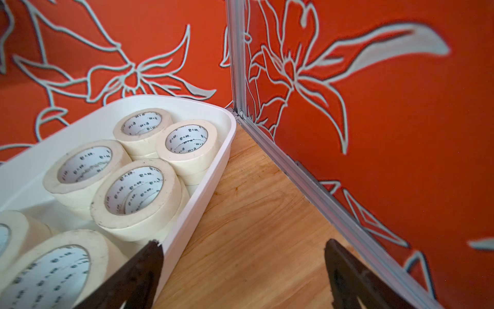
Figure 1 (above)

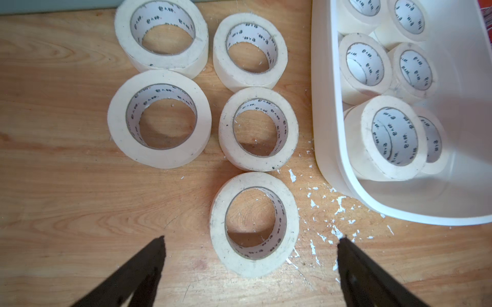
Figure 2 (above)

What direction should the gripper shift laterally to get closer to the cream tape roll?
Left
